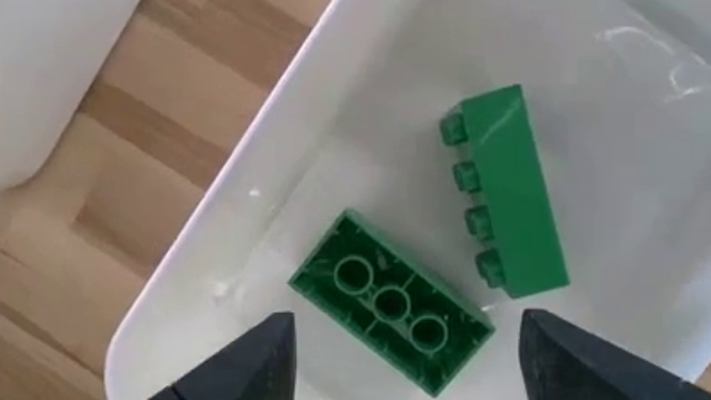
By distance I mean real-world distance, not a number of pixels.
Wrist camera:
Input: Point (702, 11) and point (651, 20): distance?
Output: 0.020 m
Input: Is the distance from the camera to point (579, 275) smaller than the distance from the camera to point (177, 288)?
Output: No
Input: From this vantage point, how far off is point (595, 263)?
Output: 0.214 m
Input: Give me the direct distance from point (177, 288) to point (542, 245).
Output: 0.111 m
